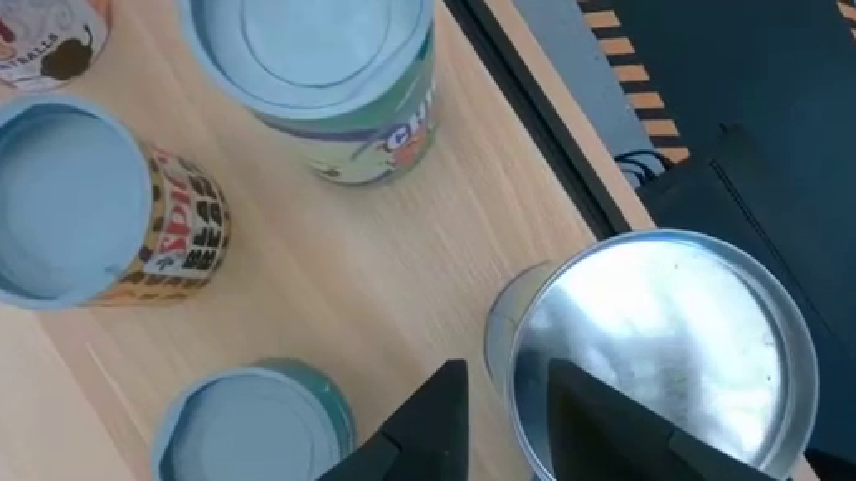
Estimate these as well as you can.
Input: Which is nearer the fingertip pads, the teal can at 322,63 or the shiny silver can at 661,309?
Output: The shiny silver can
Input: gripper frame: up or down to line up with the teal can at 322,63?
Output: Up
